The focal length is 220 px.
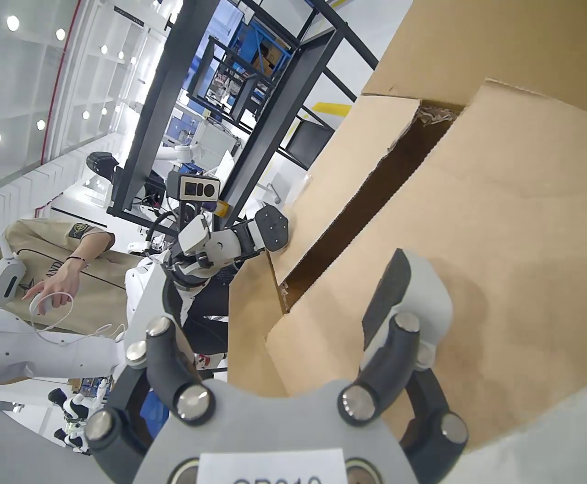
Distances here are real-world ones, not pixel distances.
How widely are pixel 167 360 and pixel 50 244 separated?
1009mm

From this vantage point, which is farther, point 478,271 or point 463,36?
point 463,36

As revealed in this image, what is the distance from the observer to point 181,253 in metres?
0.250

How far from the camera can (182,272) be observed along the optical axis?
11.15 inches

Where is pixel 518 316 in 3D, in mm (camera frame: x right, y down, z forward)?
(110, 36, 97)

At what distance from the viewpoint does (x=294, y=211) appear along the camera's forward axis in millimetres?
308

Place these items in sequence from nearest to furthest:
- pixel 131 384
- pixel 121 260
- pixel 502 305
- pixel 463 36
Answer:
pixel 131 384, pixel 502 305, pixel 463 36, pixel 121 260

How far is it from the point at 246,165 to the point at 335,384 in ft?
2.742

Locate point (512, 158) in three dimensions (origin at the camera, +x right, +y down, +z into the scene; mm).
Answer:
(130, -47, 116)

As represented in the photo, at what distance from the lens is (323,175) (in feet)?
0.908

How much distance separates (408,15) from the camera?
8.45 inches

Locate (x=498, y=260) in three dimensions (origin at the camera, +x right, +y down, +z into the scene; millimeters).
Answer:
(111, 10, 109)

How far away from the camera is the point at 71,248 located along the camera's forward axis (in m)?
0.739

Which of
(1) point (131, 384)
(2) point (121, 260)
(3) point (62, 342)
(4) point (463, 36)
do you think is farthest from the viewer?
(2) point (121, 260)

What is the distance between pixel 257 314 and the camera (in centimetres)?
28.5

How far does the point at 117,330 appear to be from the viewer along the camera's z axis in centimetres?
71.5

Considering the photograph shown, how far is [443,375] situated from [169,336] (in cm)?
13.6

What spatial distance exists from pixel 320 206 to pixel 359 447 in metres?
0.227

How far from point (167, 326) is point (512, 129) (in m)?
0.206

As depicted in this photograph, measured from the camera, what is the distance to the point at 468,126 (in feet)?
0.463

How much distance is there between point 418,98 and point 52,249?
106.5 centimetres

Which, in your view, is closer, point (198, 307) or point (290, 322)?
point (290, 322)

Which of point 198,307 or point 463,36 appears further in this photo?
point 198,307
